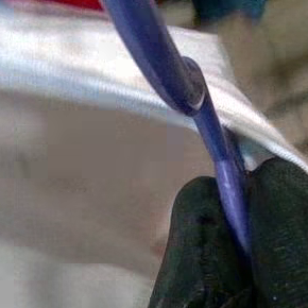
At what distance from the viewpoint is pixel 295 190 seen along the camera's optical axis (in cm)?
7.1

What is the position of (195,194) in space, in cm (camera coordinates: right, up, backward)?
(0.8, -0.7, -7.7)

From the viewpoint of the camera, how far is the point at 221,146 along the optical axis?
0.08 meters

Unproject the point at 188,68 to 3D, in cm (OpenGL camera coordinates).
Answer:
(0.5, 1.3, -6.7)

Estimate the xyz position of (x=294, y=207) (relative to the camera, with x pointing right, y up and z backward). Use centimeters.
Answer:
(2.3, -0.9, -6.7)

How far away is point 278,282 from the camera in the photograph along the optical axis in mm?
58

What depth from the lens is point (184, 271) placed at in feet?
0.20

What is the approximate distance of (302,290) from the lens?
5.5cm

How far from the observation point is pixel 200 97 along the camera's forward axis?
0.235 ft

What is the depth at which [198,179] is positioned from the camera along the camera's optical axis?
0.08m

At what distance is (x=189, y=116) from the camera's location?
0.07m

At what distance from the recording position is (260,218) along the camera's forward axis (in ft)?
0.23
